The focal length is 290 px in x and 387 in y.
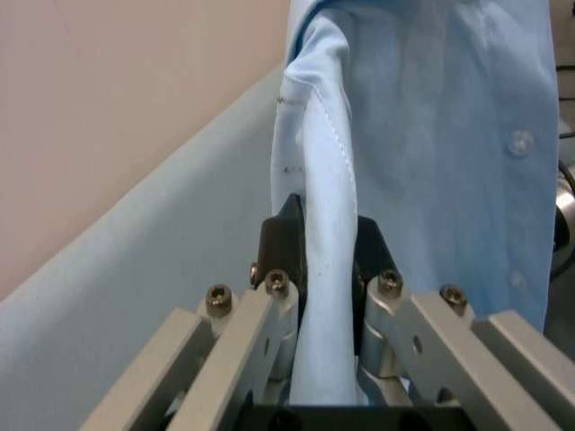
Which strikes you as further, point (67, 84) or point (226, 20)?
point (226, 20)

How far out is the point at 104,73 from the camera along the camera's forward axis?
1.830 feet

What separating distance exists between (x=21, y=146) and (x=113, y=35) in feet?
0.726

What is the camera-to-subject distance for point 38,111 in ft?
1.602

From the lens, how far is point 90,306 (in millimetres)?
467

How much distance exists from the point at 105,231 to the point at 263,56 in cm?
58.0

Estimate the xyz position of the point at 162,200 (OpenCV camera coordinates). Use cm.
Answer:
(-23.1, -2.3, 55.0)

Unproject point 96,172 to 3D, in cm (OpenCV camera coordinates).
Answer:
(-36.7, -6.5, 56.7)

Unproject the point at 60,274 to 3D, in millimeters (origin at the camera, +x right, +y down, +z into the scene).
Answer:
(-349, 67, 452)

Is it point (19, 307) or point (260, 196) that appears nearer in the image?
point (19, 307)

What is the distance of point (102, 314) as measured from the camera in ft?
1.569

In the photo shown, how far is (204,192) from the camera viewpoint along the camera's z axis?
60.6 cm

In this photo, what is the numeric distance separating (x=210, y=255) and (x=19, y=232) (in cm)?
32.1

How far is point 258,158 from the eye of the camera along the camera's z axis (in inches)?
27.77

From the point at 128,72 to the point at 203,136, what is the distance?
17.3cm

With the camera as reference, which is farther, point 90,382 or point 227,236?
point 227,236

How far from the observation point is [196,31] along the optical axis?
0.692 m

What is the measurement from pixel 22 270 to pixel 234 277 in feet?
1.239

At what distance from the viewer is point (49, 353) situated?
1.425 feet

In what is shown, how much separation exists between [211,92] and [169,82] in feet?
0.368

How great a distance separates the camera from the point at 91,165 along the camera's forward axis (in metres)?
0.558
